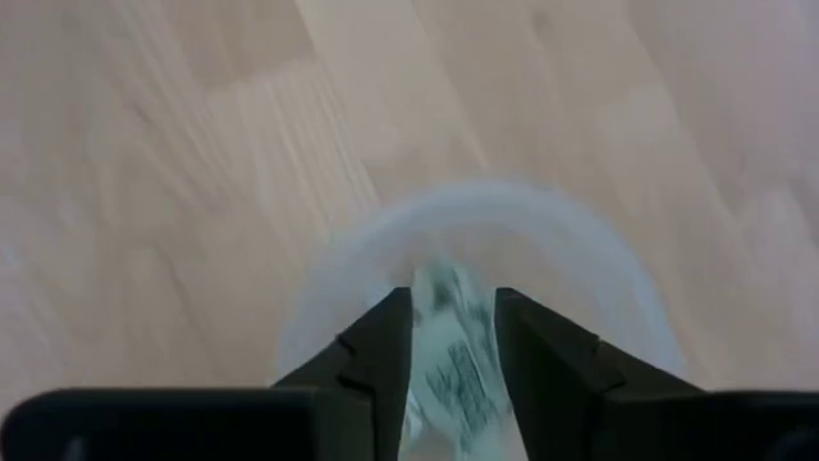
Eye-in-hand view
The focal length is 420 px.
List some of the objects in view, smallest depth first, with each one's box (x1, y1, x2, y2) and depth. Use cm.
1. crumpled white plastic wrapper: [402, 261, 511, 461], 15.4 cm
2. clear plastic bowl: [276, 182, 685, 376], 17.1 cm

